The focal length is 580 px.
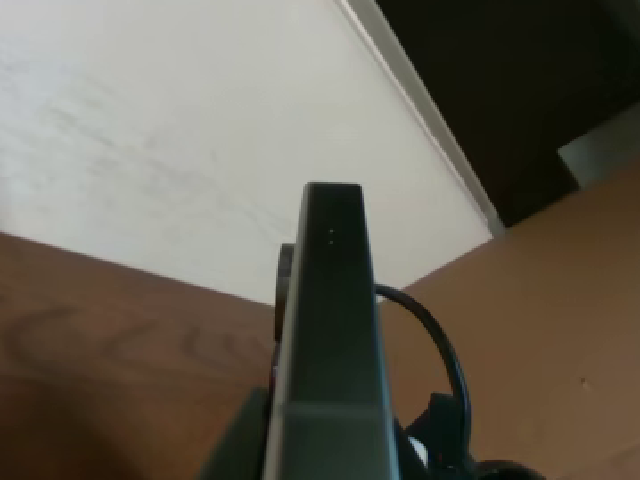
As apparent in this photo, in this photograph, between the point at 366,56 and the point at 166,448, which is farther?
the point at 166,448

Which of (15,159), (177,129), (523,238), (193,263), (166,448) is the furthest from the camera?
(523,238)

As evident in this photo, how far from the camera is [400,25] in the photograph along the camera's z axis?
1.821 ft

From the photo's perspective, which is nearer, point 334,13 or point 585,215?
point 334,13

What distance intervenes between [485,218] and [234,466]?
39.79 inches

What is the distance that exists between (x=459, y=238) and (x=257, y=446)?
1004 millimetres

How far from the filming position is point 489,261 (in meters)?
1.10

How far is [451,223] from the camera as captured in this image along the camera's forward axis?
96.6 cm

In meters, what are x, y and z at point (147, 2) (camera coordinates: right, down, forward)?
(-0.113, -0.155, 0.369)

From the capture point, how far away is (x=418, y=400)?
1082mm

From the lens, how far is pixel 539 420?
38.42 inches

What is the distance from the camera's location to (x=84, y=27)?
367 millimetres

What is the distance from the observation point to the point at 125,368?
0.57 meters

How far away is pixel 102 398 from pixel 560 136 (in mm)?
753

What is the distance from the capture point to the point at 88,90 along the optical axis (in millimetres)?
412

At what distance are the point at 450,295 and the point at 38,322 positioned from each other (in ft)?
2.58

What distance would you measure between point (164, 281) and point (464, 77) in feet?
1.43

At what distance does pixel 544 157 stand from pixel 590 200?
0.16 meters

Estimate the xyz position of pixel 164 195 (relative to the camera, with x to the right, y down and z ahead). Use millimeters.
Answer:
(-152, -44, 565)

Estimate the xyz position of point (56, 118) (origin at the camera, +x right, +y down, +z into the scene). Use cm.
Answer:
(-19.6, -9.0, 42.5)

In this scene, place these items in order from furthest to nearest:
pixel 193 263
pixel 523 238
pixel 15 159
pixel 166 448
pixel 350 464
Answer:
pixel 523 238 → pixel 193 263 → pixel 166 448 → pixel 15 159 → pixel 350 464

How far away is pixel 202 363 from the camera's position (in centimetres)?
69.5

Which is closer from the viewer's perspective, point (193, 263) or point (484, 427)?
point (193, 263)
